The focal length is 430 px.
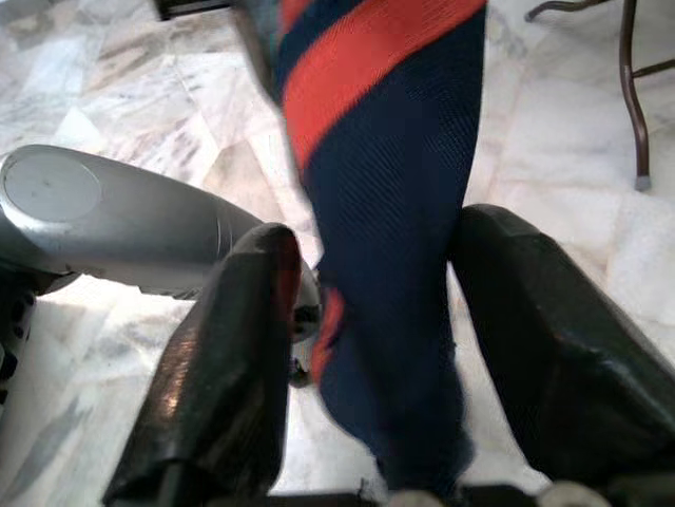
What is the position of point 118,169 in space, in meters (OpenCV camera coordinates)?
(-0.139, -0.050, 0.267)

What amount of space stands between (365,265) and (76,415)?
109.8cm

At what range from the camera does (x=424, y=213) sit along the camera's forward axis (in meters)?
0.08

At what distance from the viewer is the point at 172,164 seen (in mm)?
1254

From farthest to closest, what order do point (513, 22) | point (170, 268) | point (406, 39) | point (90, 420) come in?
point (513, 22), point (90, 420), point (170, 268), point (406, 39)

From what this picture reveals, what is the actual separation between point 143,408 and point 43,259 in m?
0.23

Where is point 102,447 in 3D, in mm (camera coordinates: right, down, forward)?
(-501, 420, 895)

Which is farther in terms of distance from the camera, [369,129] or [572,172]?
[572,172]

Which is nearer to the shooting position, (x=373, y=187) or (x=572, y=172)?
(x=373, y=187)

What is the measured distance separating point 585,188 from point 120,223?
0.90 meters

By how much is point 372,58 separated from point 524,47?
46.94 inches

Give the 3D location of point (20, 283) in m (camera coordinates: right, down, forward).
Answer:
(-0.182, 0.020, 0.242)

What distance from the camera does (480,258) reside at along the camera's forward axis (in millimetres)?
83

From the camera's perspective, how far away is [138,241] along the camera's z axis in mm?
263

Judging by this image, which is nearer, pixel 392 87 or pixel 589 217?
pixel 392 87

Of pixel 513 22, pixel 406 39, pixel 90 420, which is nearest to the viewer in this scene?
pixel 406 39

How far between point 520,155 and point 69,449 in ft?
3.83

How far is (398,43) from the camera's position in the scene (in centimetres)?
7.8

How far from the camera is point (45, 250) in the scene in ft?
0.77

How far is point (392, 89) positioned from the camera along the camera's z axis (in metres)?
0.08

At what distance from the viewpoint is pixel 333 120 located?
0.08 m

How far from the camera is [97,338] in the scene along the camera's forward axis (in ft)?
3.33

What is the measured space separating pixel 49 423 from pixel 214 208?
3.054ft
